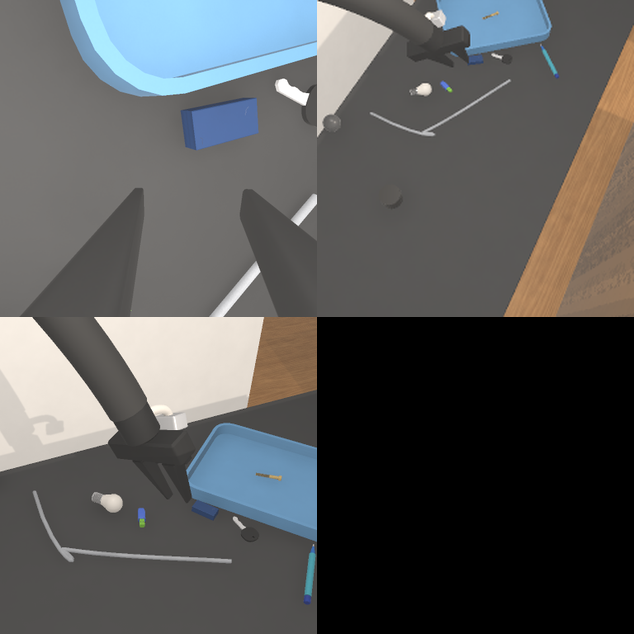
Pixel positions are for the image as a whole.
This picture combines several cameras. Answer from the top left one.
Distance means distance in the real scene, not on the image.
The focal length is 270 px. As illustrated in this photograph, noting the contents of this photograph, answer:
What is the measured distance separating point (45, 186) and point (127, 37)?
7.0cm

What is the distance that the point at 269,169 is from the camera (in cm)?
16.4

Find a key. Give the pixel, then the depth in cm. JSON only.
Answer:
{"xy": [310, 102], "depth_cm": 16.3}

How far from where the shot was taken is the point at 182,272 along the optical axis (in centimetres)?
15.1

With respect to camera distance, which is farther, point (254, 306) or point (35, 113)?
point (254, 306)

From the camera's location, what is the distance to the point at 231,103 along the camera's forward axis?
12.9 cm

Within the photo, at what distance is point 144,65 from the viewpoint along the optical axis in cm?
11.7

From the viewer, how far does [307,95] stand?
16.2 centimetres

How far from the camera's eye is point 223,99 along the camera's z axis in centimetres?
14.0

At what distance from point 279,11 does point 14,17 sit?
127 mm

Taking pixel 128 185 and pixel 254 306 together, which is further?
pixel 254 306

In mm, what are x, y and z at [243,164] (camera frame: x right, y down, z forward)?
(50, 3, 154)

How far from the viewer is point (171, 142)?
0.132m

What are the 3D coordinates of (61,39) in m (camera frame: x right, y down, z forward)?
(-0.037, -0.046, 0.105)

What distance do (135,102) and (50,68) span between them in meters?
0.036

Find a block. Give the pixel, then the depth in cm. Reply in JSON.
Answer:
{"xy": [219, 123], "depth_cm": 12.8}

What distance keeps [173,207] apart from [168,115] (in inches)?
1.90

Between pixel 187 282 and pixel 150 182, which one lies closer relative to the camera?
pixel 150 182

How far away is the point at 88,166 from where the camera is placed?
0.118 m
